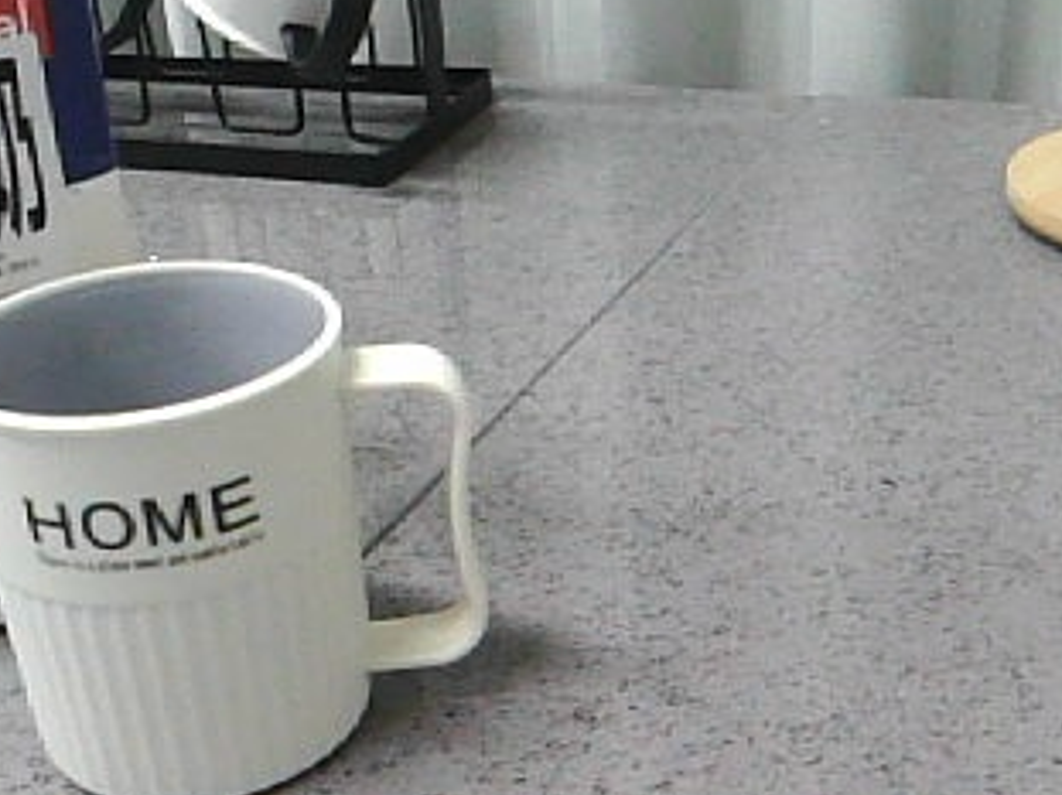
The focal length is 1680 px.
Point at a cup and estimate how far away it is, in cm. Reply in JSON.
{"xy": [148, 417], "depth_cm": 31.3}
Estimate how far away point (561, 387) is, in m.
0.532
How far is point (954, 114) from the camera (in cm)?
74.8
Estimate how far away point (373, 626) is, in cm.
39.0
